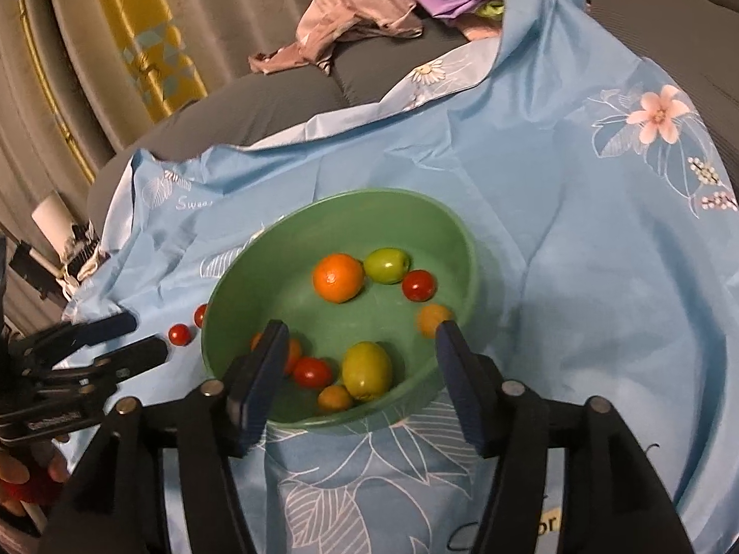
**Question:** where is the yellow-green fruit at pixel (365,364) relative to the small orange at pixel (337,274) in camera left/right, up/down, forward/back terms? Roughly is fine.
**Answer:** 0.02 metres right, 0.05 metres down, 0.07 metres back

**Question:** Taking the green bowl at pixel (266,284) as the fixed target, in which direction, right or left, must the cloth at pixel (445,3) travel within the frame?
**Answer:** Left

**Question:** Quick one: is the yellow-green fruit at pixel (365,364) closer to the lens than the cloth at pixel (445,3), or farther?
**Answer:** Closer

